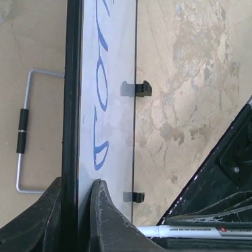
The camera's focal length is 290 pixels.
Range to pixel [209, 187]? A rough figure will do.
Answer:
The camera is 485 millimeters from pixel [209, 187].
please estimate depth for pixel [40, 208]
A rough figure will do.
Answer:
It's roughly 96 millimeters from the lens.
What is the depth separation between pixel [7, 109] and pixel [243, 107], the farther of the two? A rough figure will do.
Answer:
Looks like 205 millimeters.
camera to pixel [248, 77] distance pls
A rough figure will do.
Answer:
It's roughly 548 millimeters from the lens.
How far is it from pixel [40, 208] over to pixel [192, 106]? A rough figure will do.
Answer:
Straight line: 412 millimeters.
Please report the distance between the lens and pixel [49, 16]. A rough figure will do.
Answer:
Somewhere near 370 millimeters.
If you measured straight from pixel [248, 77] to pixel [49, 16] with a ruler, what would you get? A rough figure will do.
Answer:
It's about 368 millimeters.
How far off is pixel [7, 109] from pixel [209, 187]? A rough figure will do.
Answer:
approx 337 millimeters
